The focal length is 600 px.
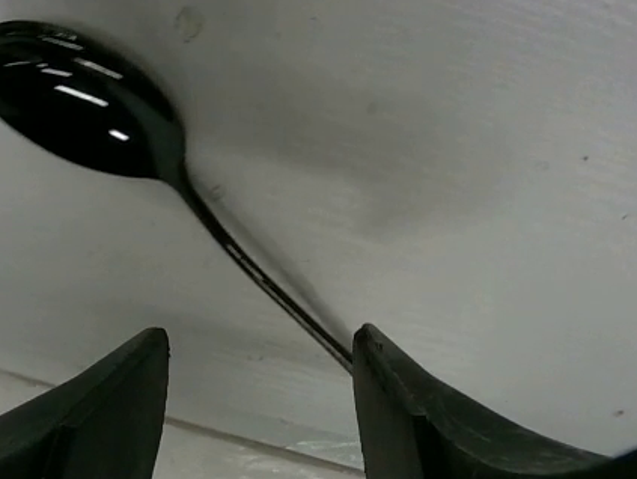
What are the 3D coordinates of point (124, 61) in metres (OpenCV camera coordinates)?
(-0.044, -0.040, 0.132)

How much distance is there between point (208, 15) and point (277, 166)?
0.136 feet

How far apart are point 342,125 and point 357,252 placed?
4.0cm

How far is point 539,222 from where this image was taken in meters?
0.158

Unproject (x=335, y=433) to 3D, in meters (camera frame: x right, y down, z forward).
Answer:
(0.006, 0.075, 0.230)

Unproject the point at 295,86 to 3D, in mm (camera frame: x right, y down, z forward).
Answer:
(-6, -36, 143)

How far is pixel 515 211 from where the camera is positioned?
0.157m

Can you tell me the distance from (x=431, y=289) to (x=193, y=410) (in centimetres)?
11.4

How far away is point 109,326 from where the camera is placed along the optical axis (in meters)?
0.207

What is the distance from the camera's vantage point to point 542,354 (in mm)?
189

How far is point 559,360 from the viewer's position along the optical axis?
0.190 metres

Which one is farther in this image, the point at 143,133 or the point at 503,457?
the point at 143,133

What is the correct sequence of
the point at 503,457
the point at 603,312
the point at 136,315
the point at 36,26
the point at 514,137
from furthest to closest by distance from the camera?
the point at 136,315
the point at 603,312
the point at 514,137
the point at 36,26
the point at 503,457

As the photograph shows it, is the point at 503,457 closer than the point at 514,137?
Yes

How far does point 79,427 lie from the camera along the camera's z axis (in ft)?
0.267

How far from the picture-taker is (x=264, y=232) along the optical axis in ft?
0.564

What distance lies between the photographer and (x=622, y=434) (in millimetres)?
209

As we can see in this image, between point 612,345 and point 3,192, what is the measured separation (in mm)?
190

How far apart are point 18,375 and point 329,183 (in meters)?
0.163

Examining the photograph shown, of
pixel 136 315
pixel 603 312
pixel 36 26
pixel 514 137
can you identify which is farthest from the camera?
pixel 136 315

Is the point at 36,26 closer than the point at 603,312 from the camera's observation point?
Yes

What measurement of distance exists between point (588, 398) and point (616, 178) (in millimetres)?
86

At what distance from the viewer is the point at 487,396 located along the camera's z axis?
0.673 ft
